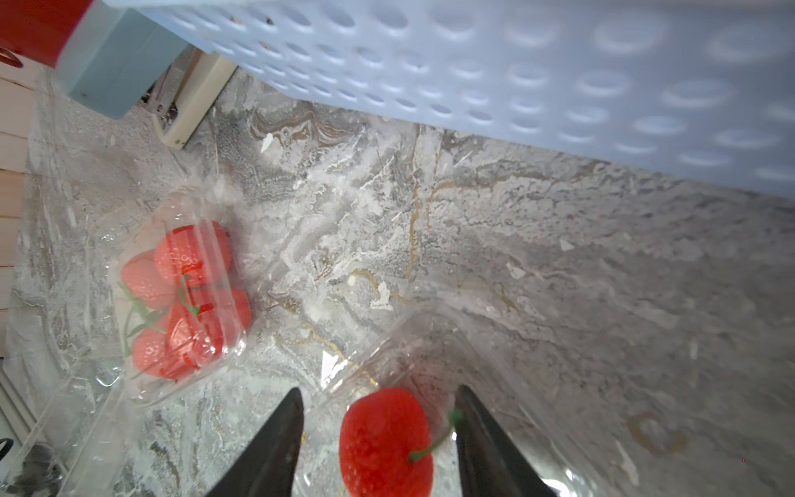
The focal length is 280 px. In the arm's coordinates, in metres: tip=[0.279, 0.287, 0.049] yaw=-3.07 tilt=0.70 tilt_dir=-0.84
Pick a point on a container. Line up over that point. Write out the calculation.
Container: pixel (429, 356)
Going straight down, the gripper lands at: (420, 369)
Gap right in the image ≈ 0.004 m
Gap up in the image ≈ 0.006 m
Image right, in the arm's axes = (cos(yaw), sin(yaw)) = (cos(-3.07), sin(-3.07)) = (-0.997, -0.072)
Image up, in the arm's axes = (-sin(yaw), cos(yaw)) = (0.072, -0.997)
Move = gap right × image right + gap up × image up = 0.004 × (-0.997, -0.072) + 0.006 × (0.072, -0.997) = (-0.004, -0.006) m
Target = tip + move = (0.279, 0.287) + (-0.004, -0.006) = (0.275, 0.281) m
Length of the move = √((-0.004)² + (-0.006)²) = 0.007 m
Lined up before the move (within 0.02 m)? 0.007 < 0.02, so yes
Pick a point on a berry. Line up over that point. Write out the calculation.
Berry: pixel (385, 430)
Going straight down, the gripper lands at: (420, 369)
Gap right in the image ≈ -0.004 m
Gap up in the image ≈ -0.014 m
Image right, in the arm's axes = (cos(yaw), sin(yaw)) = (cos(-3.07), sin(-3.07)) = (-0.997, -0.072)
Image up, in the arm's axes = (-sin(yaw), cos(yaw)) = (0.072, -0.997)
Move = gap right × image right + gap up × image up = -0.004 × (-0.997, -0.072) + (-0.014) × (0.072, -0.997) = (0.003, 0.014) m
Target = tip + move = (0.279, 0.287) + (0.003, 0.014) = (0.282, 0.301) m
Length of the move = √(0.003² + 0.014²) = 0.014 m
Lined up before the move (within 0.02 m)? 0.014 < 0.02, so yes
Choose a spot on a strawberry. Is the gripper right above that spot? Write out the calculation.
Strawberry: pixel (180, 263)
Going straight down, the gripper lands at: (420, 369)
Gap right in the image ≈ -0.127 m
Gap up in the image ≈ 0.045 m
Image right, in the arm's axes = (cos(yaw), sin(yaw)) = (cos(-3.07), sin(-3.07)) = (-0.997, -0.072)
Image up, in the arm's axes = (-sin(yaw), cos(yaw)) = (0.072, -0.997)
Move = gap right × image right + gap up × image up = -0.127 × (-0.997, -0.072) + 0.045 × (0.072, -0.997) = (0.130, -0.036) m
Target = tip + move = (0.279, 0.287) + (0.130, -0.036) = (0.409, 0.251) m
Length of the move = √(0.130² + (-0.036)²) = 0.135 m
Lined up (within 0.02 m)? 0.135 ≥ 0.02, so no
